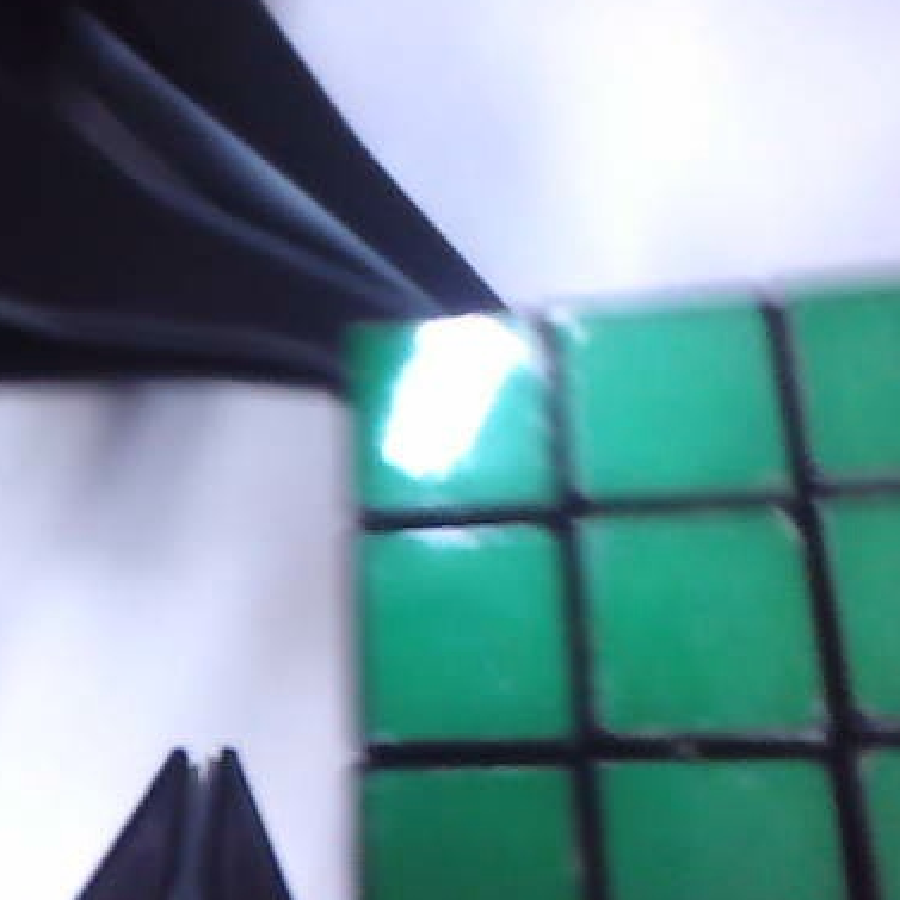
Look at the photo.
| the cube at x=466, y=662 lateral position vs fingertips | 2.3 cm right |
